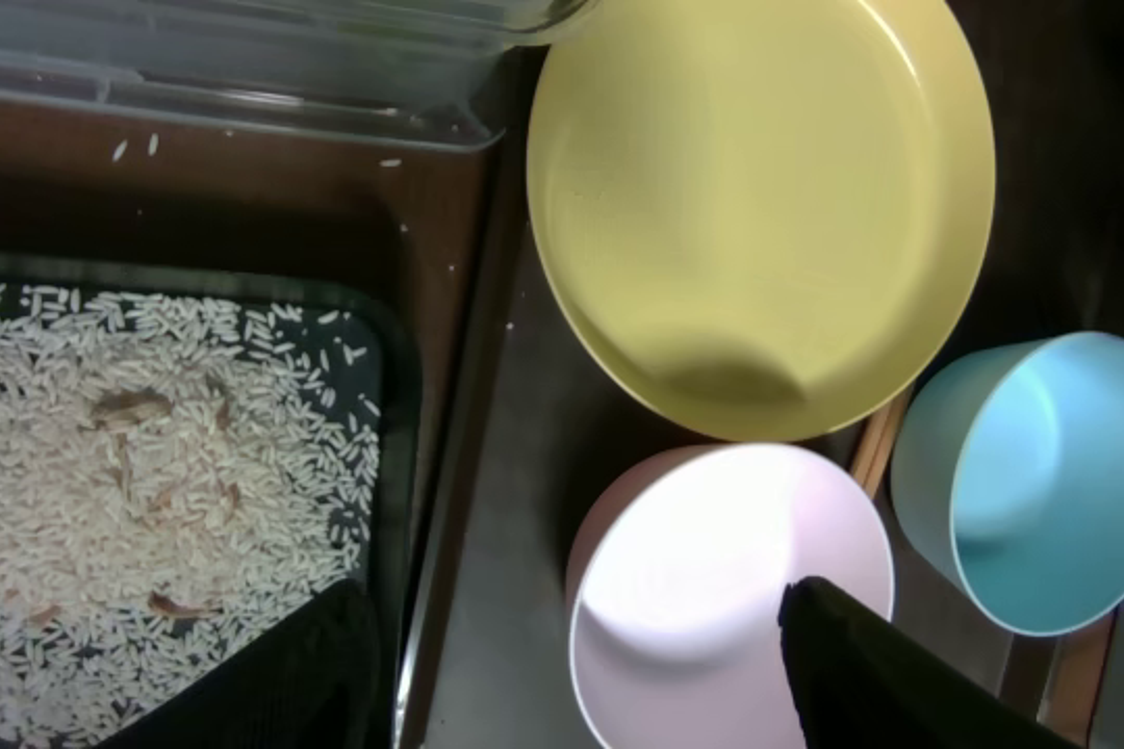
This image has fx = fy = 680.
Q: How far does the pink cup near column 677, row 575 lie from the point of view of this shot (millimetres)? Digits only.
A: 265
